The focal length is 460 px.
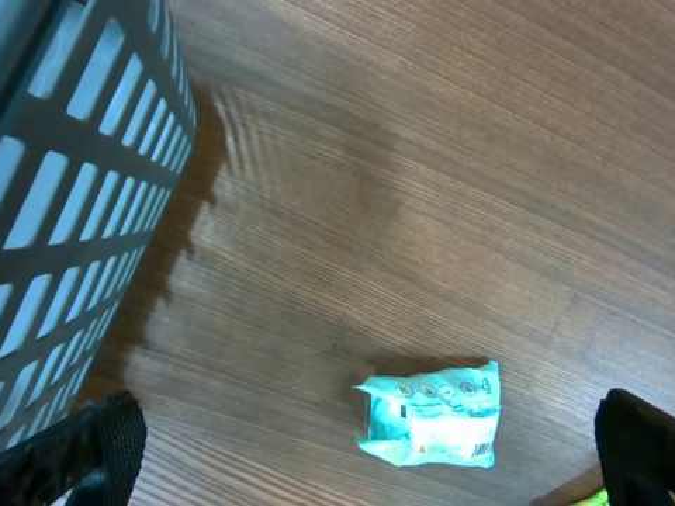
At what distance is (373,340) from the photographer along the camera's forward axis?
346 millimetres

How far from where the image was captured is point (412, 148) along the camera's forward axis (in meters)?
0.343

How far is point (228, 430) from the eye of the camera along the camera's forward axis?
0.338 meters

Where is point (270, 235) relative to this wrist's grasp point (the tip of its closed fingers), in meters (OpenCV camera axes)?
(-0.054, -0.047, 0.241)

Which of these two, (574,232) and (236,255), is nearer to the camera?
(236,255)

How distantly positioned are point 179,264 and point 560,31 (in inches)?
13.54

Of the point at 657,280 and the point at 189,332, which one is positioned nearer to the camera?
the point at 189,332

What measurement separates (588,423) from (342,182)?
287 millimetres

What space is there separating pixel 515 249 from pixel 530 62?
149 mm

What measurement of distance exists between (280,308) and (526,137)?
0.233 meters

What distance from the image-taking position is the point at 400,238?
0.345m

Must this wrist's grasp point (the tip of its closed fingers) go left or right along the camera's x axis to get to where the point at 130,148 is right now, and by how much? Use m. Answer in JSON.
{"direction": "left", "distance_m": 0.094}

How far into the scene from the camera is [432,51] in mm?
341

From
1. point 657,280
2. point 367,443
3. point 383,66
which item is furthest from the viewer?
point 657,280

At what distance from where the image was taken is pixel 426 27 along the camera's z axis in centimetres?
34.0

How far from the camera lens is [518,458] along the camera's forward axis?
0.361 meters

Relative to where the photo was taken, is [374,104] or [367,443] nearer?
[367,443]

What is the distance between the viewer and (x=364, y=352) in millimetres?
345

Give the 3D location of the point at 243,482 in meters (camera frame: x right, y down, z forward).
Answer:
(-0.069, 0.170, 0.341)

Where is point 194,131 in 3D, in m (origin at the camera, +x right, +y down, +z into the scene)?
(-0.097, -0.083, 0.321)

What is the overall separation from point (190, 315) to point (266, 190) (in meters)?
0.104

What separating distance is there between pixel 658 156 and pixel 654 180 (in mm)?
20

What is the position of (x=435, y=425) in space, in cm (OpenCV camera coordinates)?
(6.7, 11.8, 30.9)

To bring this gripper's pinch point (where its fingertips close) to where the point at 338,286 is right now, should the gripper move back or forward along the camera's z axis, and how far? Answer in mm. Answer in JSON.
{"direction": "forward", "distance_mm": 247}

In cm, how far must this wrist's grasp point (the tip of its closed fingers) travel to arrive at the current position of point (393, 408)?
23.2

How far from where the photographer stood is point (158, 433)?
334 millimetres

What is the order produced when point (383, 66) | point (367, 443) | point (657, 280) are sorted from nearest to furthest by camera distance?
point (367, 443)
point (383, 66)
point (657, 280)
